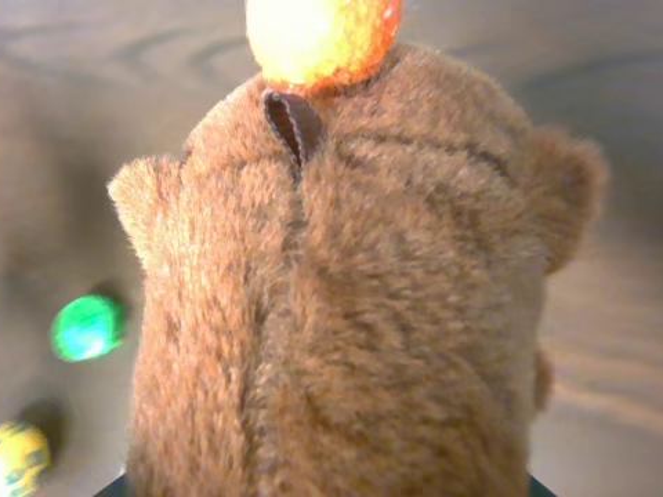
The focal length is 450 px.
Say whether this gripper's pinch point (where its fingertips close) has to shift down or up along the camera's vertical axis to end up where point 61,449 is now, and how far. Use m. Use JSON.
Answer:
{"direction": "down", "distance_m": 0.142}

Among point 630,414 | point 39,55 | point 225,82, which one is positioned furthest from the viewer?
point 39,55

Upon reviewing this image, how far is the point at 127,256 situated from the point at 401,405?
40.5 cm

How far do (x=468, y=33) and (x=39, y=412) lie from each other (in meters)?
0.510

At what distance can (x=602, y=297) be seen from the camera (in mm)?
321

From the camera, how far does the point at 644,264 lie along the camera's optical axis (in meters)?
0.320

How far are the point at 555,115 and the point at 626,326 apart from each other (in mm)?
169

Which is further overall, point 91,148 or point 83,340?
point 91,148

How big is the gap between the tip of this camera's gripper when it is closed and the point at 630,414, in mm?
302

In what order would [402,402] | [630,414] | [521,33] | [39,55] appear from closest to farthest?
[402,402], [630,414], [521,33], [39,55]

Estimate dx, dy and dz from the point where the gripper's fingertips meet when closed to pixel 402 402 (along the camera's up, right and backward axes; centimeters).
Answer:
(1.3, 1.0, 3.2)

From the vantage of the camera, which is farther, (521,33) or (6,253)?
(6,253)

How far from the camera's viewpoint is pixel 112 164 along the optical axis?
1.447 ft

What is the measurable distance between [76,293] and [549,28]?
0.482 metres

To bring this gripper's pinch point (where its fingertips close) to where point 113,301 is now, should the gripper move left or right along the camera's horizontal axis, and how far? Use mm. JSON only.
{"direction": "left", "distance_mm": 199}

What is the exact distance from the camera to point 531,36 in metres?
0.373

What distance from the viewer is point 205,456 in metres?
0.063

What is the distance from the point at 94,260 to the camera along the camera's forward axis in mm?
422

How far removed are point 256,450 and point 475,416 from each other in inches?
1.24

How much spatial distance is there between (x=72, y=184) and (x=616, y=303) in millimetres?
493

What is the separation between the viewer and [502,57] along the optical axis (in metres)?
0.375

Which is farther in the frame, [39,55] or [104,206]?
[39,55]

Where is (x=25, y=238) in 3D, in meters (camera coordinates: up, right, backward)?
(0.010, -0.308, -0.446)

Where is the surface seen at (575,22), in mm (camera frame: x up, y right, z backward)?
(187, 202, -367)

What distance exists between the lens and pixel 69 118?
0.466 metres

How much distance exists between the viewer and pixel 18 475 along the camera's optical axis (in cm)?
34.7

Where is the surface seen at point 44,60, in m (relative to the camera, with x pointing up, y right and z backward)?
(0.210, -0.319, -0.492)
